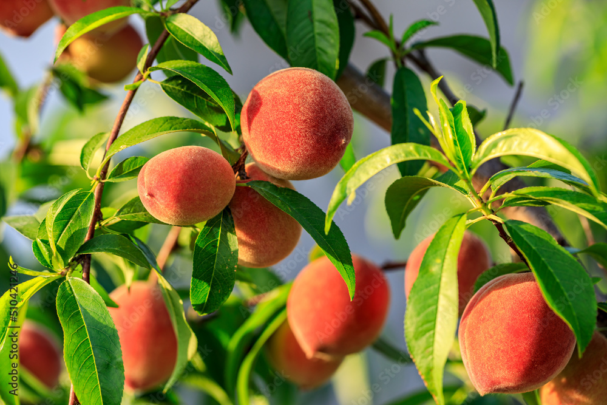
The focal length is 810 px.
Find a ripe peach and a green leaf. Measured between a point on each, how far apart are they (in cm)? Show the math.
Ripe peach: at (513, 337), depth ≈ 44.0 cm
Green leaf: at (558, 279), depth ≈ 40.5 cm
Offset across the image ≈ 3.7 cm
Depth offset = 44.0 - 40.5 = 3.5 cm
Total distance = √(offset across the image² + depth offset²) = √(3.7² + 3.5²) = 5.1 cm
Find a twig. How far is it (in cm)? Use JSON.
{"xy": [514, 104], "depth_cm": 64.3}
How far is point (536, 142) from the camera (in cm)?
39.8
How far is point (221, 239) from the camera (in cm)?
48.2
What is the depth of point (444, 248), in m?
0.427
